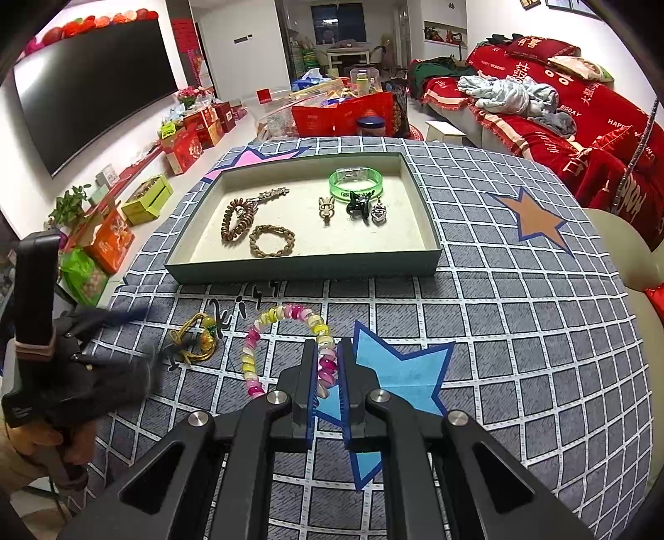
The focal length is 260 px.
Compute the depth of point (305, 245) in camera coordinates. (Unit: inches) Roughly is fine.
~11 in

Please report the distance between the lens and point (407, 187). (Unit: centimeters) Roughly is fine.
~32 cm

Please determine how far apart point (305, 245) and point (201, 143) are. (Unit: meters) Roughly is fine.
~2.59 m

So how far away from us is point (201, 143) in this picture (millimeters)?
~2091 mm

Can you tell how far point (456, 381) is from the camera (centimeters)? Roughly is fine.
~18 cm

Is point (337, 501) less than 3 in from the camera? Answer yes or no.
no

